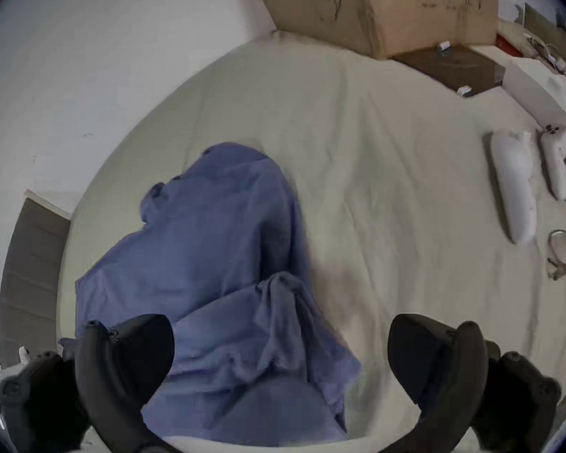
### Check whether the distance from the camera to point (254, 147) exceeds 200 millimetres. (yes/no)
yes

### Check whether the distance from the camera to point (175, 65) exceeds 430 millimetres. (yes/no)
yes

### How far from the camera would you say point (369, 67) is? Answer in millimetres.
251 millimetres

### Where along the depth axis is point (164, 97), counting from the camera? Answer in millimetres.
625 millimetres

